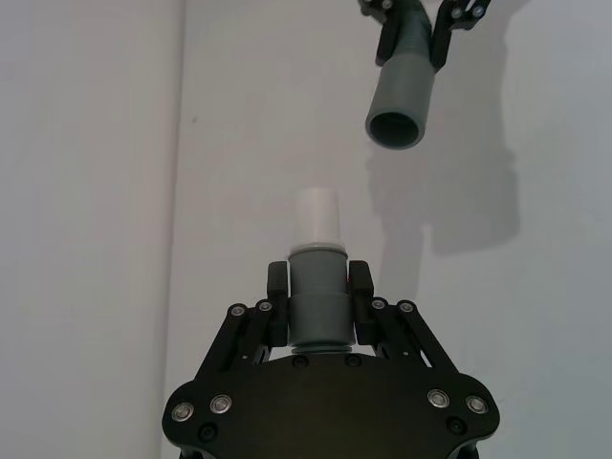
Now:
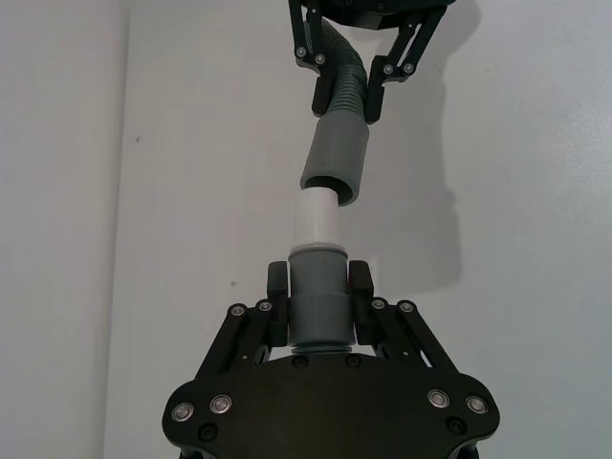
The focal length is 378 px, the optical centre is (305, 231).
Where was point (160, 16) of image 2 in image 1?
out of view
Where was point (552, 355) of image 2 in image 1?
out of view
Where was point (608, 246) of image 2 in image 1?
out of view
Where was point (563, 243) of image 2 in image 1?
out of view
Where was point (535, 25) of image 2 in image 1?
out of view
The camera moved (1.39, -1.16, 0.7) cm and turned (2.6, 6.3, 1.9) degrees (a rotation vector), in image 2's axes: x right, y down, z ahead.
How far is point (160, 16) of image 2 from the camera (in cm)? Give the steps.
Match in image 1: out of view, so can't triangulate
Estimated depth ≈ 42.1 cm
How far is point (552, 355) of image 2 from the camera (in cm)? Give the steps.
Match in image 1: out of view, so can't triangulate
Estimated depth ≈ 21.3 cm
